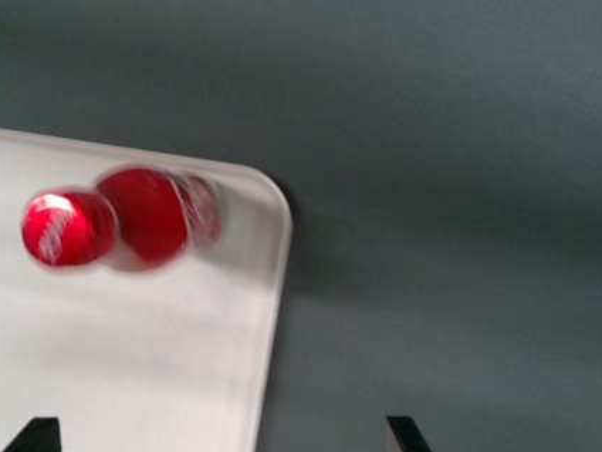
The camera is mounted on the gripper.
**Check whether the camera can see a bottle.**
yes

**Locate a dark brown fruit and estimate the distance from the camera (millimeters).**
There isn't a dark brown fruit in this view.

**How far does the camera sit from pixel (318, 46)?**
360 mm

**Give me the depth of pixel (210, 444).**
369 mm

